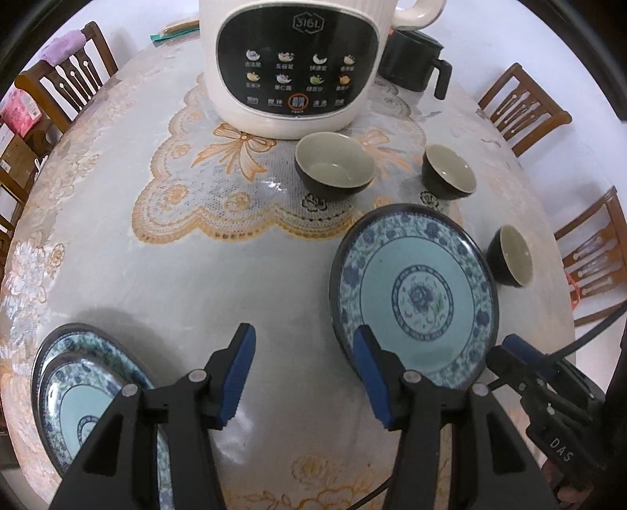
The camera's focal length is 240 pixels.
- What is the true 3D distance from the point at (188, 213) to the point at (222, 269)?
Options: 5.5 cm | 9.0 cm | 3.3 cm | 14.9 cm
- 5.5 cm
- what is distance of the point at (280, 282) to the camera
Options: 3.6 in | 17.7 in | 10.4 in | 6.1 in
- 6.1 in
